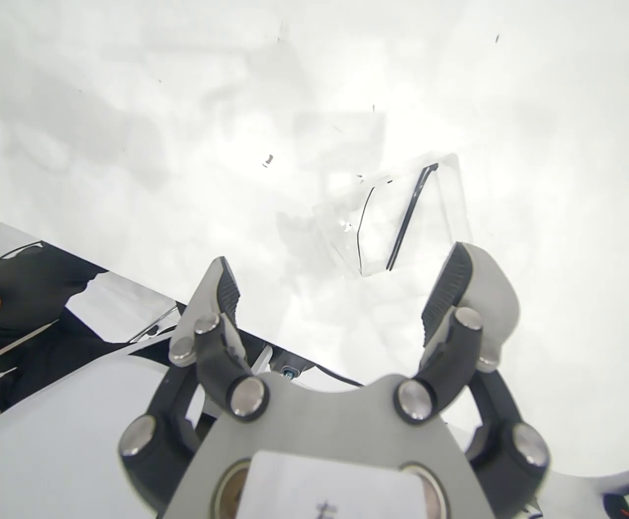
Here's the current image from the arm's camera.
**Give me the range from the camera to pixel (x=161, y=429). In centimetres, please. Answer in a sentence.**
The z-distance from the camera to pixel (x=161, y=429) is 6.2cm.

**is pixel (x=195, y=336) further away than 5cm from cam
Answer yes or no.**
yes

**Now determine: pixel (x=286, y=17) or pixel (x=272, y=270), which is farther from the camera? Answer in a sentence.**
Between pixel (x=272, y=270) and pixel (x=286, y=17), the one that lies farther from the camera is pixel (x=272, y=270).

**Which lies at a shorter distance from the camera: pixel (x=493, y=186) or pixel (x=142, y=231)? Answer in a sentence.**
Out of pixel (x=493, y=186) and pixel (x=142, y=231), closest to the camera is pixel (x=493, y=186).

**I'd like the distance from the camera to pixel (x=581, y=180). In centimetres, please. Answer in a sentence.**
Pixel (x=581, y=180) is at a depth of 15.1cm.

